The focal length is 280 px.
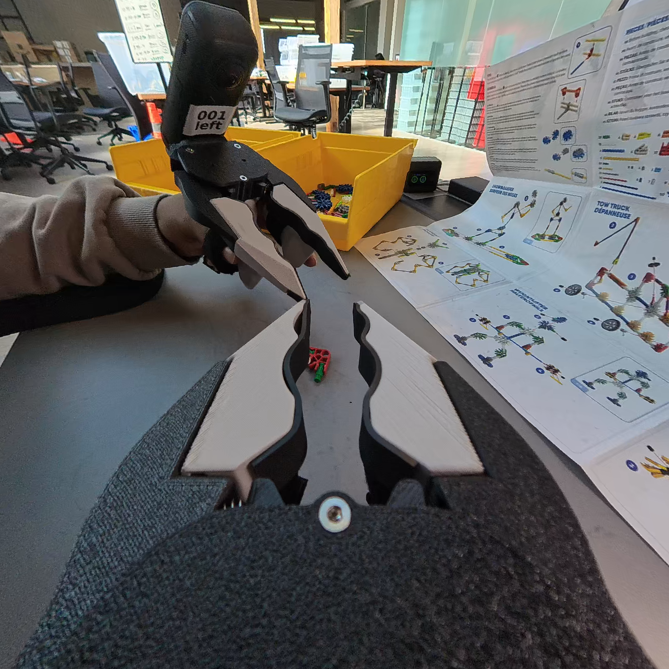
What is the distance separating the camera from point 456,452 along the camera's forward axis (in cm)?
6.7

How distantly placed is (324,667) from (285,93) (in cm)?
441.1

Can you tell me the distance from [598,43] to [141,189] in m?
0.612

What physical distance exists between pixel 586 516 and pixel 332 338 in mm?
217

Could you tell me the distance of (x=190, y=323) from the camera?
302 millimetres

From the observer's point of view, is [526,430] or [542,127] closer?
[526,430]

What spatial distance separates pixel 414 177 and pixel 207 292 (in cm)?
49.4

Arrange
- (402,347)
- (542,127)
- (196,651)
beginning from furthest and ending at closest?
(542,127) > (402,347) > (196,651)

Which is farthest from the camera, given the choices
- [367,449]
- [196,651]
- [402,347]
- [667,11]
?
[667,11]

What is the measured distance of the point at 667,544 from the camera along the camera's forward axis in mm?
157

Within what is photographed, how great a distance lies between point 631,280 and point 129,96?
330.4 centimetres

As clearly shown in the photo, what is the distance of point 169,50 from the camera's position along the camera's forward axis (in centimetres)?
159.8

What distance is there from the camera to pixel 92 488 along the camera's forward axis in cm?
18.3

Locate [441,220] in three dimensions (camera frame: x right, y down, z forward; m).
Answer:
(0.184, -0.196, 0.481)

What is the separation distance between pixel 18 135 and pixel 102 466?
17.576ft

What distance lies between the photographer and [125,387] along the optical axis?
0.241m

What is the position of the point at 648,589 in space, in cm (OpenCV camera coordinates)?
(16.1, 13.0, 14.3)

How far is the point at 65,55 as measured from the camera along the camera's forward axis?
4363 mm

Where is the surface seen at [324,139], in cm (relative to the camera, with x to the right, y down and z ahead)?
(-2.0, -40.7, 58.6)

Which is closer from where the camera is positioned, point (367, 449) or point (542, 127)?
point (367, 449)

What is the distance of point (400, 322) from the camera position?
11.80 inches

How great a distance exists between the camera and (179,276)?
1.223 ft

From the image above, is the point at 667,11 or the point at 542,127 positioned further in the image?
the point at 542,127
